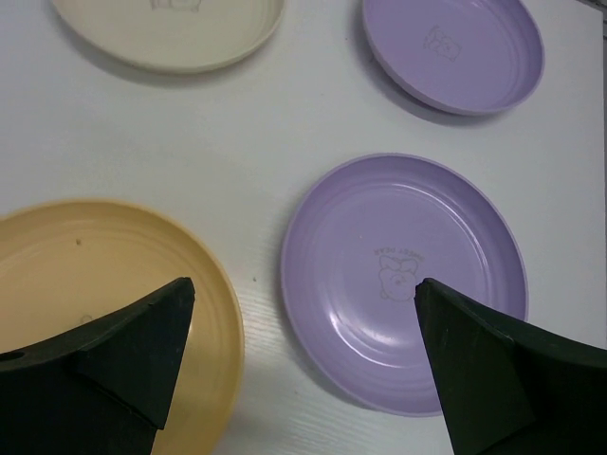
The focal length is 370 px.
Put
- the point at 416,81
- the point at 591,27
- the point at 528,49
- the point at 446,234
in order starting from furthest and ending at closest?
the point at 591,27 > the point at 528,49 > the point at 416,81 > the point at 446,234

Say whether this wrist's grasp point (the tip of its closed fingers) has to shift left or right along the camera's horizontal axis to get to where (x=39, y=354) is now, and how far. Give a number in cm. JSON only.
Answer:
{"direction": "left", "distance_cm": 5.3}

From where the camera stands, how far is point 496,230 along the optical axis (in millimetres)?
312

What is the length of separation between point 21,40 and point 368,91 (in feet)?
0.953

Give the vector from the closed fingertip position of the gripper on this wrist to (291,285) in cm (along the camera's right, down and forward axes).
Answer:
(-1.1, 1.7, 11.7)

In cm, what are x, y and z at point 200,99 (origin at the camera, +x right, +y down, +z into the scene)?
(-9.2, -11.2, 31.2)

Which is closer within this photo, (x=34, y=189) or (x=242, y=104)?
(x=34, y=189)

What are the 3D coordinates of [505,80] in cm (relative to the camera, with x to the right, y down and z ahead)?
(20.5, -15.9, 38.7)

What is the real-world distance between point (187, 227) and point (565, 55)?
1.525ft

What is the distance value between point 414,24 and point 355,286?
11.25 inches

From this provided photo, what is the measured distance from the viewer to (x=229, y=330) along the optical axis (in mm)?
251

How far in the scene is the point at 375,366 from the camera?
272 millimetres

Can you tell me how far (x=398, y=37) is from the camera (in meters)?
0.374

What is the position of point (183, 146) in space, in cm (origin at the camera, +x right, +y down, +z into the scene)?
(-10.1, -6.8, 29.6)

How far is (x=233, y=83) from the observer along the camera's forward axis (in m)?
0.323

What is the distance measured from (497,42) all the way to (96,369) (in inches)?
18.61

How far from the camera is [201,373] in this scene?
246 mm

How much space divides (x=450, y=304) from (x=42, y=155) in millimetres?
297

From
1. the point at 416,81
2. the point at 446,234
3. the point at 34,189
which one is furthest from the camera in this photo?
the point at 416,81

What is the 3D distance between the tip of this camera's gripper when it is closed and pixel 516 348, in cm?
8.4

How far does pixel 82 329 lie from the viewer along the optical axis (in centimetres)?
9.4

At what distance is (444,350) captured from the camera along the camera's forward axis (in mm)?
119

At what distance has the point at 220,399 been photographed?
0.239 meters

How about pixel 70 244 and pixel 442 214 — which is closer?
pixel 70 244

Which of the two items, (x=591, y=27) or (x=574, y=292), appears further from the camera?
(x=591, y=27)

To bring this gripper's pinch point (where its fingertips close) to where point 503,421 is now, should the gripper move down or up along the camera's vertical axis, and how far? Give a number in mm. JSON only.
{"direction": "down", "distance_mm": 21}

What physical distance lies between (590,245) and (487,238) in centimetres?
12.6
